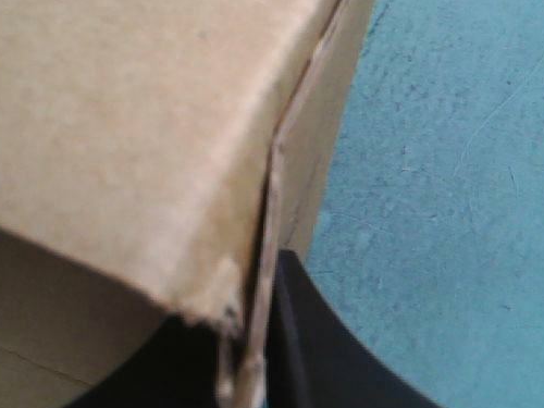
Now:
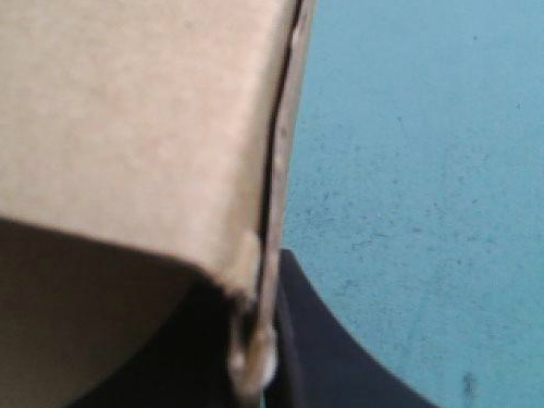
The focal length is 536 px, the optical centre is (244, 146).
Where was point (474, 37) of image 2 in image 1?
out of view
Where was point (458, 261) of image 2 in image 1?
out of view
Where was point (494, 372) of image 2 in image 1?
out of view
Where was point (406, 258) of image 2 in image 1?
out of view
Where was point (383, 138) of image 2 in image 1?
out of view
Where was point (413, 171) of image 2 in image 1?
out of view
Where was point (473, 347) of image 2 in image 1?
out of view
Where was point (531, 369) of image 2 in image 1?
out of view
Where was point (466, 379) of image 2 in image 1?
out of view
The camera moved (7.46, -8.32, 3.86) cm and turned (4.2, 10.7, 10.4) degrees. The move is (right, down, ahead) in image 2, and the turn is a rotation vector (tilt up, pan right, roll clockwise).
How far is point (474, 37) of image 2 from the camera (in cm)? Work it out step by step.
Match in image 1: out of view, so can't triangulate
Estimated depth ≈ 36.8 cm
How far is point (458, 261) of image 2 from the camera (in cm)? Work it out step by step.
Match in image 1: out of view, so can't triangulate
Estimated depth ≈ 28.7 cm
